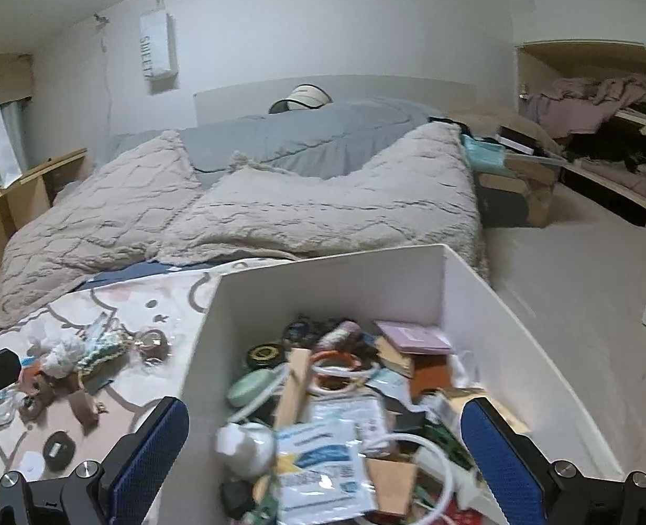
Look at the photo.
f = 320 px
[INFO] closer to viewer the spot at pixel (425,437) vs the white box @ (338,282): spot at pixel (425,437)
[INFO] point-to-point distance the white plush @ (61,356)–the white box @ (338,282) (millimetres): 386
[INFO] camera range to the white plush @ (61,356) (millimetres): 317
